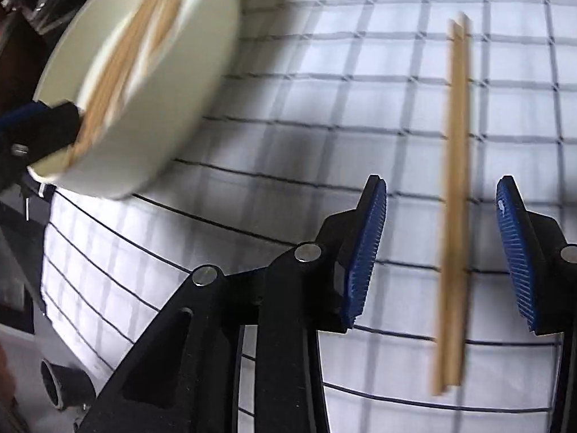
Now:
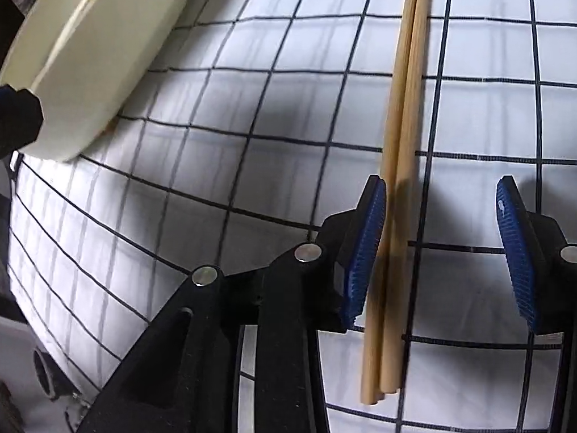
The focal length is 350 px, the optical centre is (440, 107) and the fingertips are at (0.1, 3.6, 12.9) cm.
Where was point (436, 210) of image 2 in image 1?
[486, 244]
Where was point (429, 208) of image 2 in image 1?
[480, 243]
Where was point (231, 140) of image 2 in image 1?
[300, 189]
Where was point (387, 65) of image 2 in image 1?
[436, 126]
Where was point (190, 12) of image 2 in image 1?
[239, 60]
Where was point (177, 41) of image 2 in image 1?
[229, 90]
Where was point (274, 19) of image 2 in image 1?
[328, 77]
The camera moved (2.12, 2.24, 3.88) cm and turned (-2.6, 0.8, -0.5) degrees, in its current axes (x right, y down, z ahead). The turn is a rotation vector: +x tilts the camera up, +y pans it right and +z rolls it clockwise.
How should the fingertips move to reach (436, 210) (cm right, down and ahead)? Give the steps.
Same point in image 1: (486, 244)
Lens distortion: small
Corrected for the turn = (486, 244) rotated by (2.6, -0.8, 0.5) degrees = (479, 226)
Parallax in x = 479 - 436 = 43 px
Pixels from centre = 479 - 440 = 39 px
Depth = (focal length * move right - pixels from centre * move ahead) / parallax = (350 * 2.12 - 39 * 3.88) / 43 = (742 - 151.32) / 43 = 590.68 / 43 = 13.7 cm
Right of the camera = (x - centre x) * depth / focal length = (436 - 440) * 13.7 / 350 = -0.2 cm
Down from the camera = (y - centre y) * depth / focal length = (210 - 107) * 13.7 / 350 = 4.0 cm
Offset = (right, down, depth) - fingertips = (-0.2, 4.0, 13.7) - (0.1, 3.6, 12.9) = (-0.3, 0.4, 0.8) cm
Between the fingers? maybe
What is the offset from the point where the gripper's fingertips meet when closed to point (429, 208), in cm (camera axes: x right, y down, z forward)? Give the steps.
Same point in image 1: (480, 243)
Lens distortion: too large to triangulate
Depth by eye: about 13.7 cm
Right of the camera = (x - centre x) * depth / focal length = (429 - 440) * 13.7 / 350 = -0.4 cm
Down from the camera = (y - centre y) * depth / focal length = (208 - 107) * 13.7 / 350 = 4.0 cm
Offset = (right, down, depth) - fingertips = (-0.4, 4.0, 13.7) - (0.1, 3.6, 12.9) = (-0.5, 0.4, 0.8) cm
Between the fingers? maybe
